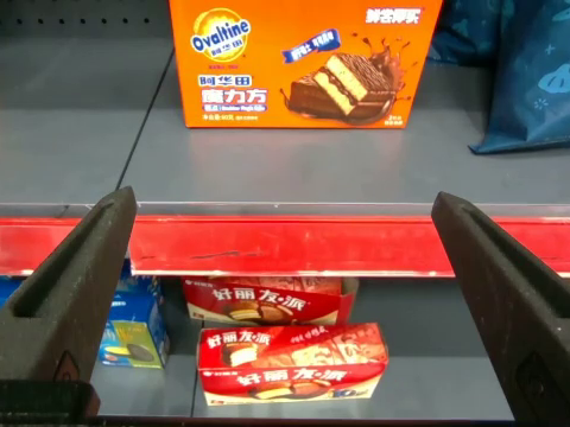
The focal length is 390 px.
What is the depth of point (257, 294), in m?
0.575
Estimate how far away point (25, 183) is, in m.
0.260
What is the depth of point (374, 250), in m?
0.248
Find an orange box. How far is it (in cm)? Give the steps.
Location: (304, 59)
Edge pixels: (176, 64), (423, 64)
Size in the image = 423 - 176 = 247 px
Real size ≈ 17.4 cm
Distance = focal length · real size / size in the image = 390 · 17.4 / 247 = 27.5 cm
